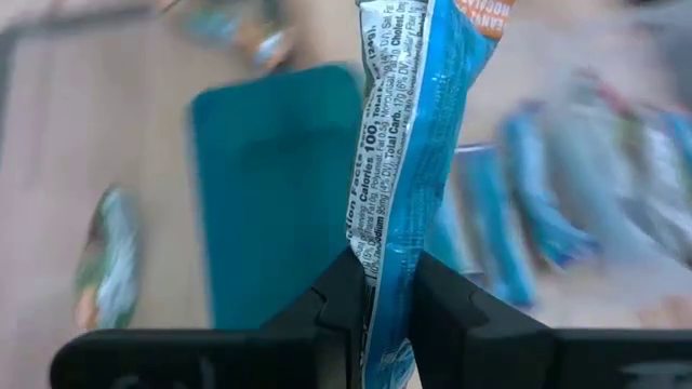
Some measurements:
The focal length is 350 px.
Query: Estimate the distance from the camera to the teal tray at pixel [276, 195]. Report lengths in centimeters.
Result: approximately 30.1 centimetres
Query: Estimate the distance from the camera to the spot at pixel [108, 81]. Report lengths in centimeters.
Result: approximately 34.9 centimetres
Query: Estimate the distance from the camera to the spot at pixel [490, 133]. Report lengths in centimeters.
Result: approximately 31.7 centimetres
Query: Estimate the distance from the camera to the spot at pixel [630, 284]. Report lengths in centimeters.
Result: approximately 26.7 centimetres
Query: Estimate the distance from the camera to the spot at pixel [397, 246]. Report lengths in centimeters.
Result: approximately 8.4 centimetres
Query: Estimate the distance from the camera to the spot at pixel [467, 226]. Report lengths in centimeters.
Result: approximately 27.2 centimetres
